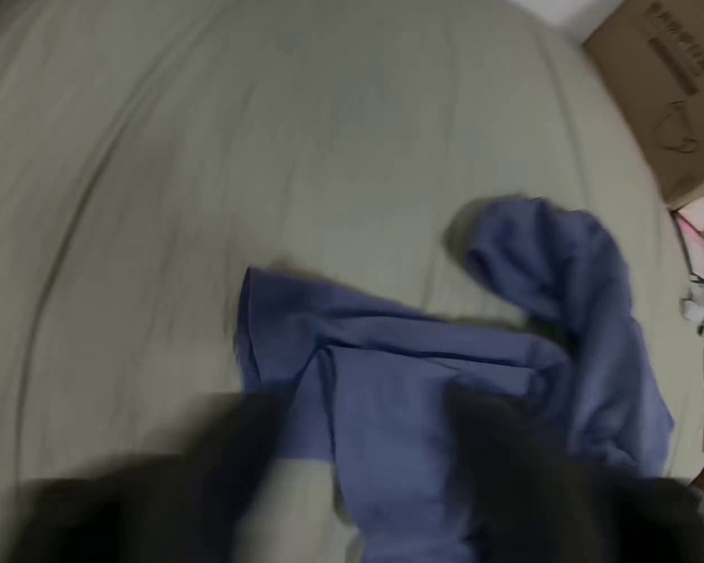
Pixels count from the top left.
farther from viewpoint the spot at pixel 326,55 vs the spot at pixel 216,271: the spot at pixel 326,55
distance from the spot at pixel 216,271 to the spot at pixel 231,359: 2 inches
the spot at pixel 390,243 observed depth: 9 inches
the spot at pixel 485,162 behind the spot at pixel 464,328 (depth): 4 inches
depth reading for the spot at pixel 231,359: 7 inches
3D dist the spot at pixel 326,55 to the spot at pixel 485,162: 7 inches
